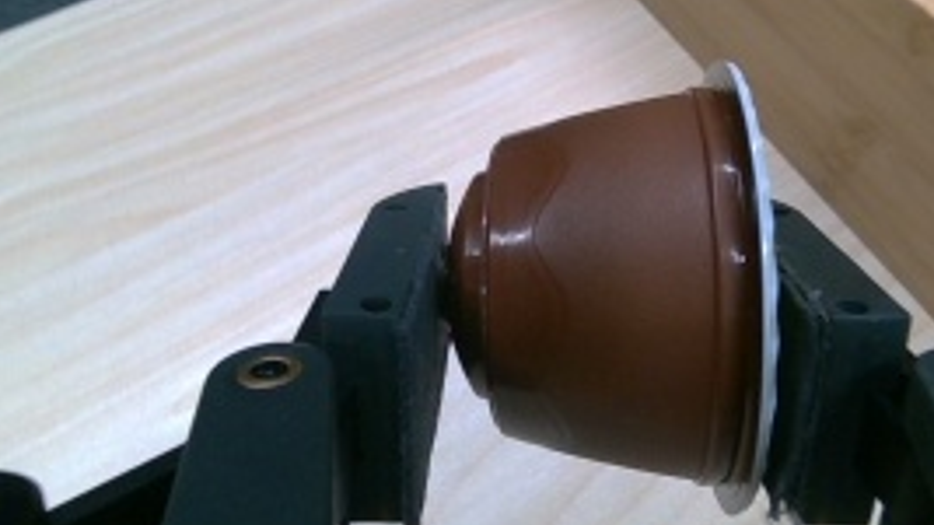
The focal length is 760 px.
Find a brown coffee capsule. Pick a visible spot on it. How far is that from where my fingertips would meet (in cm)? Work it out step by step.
Where the fingertips would meet: at (579, 264), depth ≈ 11.4 cm
Brown coffee capsule: at (613, 295), depth ≈ 8.0 cm
Forward = object depth − fingertip depth = 8.0 − 11.4 = -3.4 cm
Right of the fingertips ≈ 0.1 cm
Down from the fingertips ≈ 0.1 cm
Total distance = √(forward² + right² + down²) = √((-3.4)² + 0.1² + 0.1²) = 3.4 cm
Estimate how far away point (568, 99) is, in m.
0.252
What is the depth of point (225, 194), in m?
0.238
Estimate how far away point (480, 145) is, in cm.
24.3
